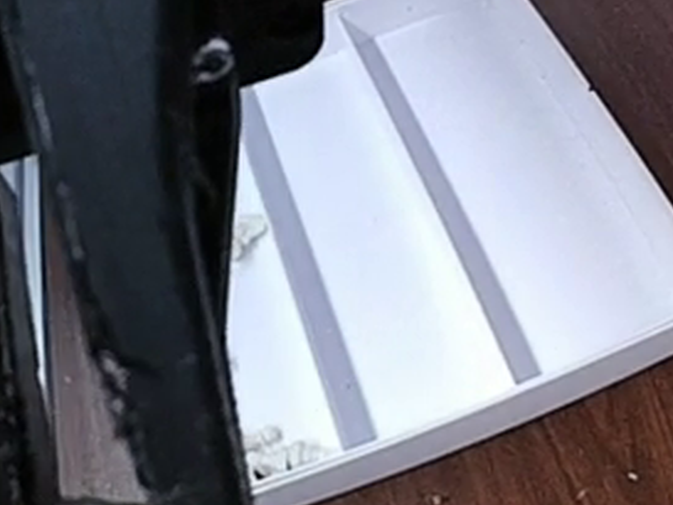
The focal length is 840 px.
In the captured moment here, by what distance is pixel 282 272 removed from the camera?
0.449 metres

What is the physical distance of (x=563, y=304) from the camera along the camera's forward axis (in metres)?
0.407

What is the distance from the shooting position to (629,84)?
47.0 cm

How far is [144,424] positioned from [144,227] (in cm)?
1.5

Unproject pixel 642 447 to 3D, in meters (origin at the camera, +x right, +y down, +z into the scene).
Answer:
(0.142, 0.091, 0.366)

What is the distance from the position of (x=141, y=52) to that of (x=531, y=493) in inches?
13.71

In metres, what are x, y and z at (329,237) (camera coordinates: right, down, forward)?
(-0.004, -0.008, 0.453)

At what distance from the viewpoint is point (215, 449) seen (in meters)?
0.064

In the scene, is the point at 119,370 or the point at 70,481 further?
the point at 70,481

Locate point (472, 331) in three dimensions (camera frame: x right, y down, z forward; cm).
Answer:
(6.7, 3.9, 41.0)

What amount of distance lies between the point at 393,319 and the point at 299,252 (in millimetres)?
66

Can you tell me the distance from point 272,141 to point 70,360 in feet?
0.574

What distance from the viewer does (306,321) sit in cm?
43.1

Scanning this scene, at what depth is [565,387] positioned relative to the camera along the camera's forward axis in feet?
1.191

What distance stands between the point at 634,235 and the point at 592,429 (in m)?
0.104

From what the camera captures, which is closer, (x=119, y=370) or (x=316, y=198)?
(x=119, y=370)

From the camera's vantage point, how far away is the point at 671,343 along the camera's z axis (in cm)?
36.8

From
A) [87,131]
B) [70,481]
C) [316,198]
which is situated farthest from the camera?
[316,198]

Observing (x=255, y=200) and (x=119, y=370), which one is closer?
(x=119, y=370)

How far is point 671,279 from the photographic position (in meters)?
0.393

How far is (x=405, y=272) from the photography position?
434 mm

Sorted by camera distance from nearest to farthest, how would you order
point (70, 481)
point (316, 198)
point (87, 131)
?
point (87, 131) → point (70, 481) → point (316, 198)

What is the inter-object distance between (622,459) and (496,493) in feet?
0.196
